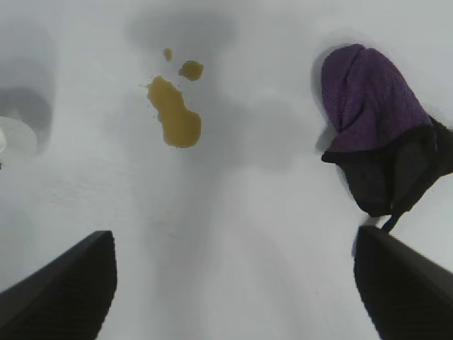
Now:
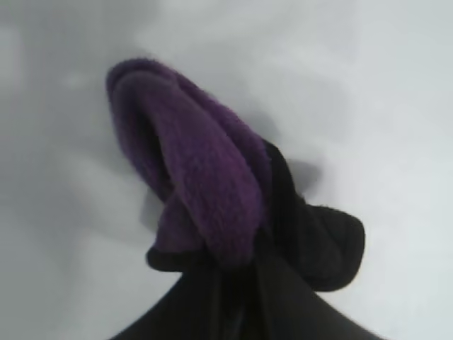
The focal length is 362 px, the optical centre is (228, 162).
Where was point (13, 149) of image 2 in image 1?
[221, 90]
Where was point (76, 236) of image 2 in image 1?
[248, 143]
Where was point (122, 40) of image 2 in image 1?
[293, 29]
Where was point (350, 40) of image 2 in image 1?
out of view
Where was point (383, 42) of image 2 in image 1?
out of view
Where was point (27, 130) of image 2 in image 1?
[230, 80]
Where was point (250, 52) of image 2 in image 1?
[369, 36]
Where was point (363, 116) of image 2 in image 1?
[439, 76]
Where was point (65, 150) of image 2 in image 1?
[250, 92]
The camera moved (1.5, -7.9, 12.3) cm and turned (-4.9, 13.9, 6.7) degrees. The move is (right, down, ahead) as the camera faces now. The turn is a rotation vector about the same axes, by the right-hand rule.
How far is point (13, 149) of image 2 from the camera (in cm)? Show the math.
Match in image 1: (221, 90)
Lens distortion: small
With the camera's turn undone = (221, 90) rotated by (4.9, -13.9, -6.7) degrees = (119, 60)
Shift in x = 119 - 13 = 106 px
Pixels from centre = 119 - 228 = -109 px
Depth = (focal length · move right - pixels from centre · move ahead) / shift = (362 · 1.5 - (-109) · 12.3) / 106 = (543 - (-1340.7)) / 106 = 1883.7 / 106 = 17.8 cm
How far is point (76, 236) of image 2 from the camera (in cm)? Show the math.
Match in image 1: (248, 143)
Lens distortion: small
With the camera's turn undone = (248, 143) rotated by (4.9, -13.9, -6.7) degrees = (155, 114)
Shift in y = 114 - 236 = -122 px
Pixels from centre = 114 - 162 = -48 px
Depth = (focal length · move down - pixels from centre · move ahead) / shift = (362 · (-7.9) - (-48) · 12.3) / (-122) = (-2859.8 - (-590.4)) / (-122) = -2269.4 / (-122) = 18.6 cm
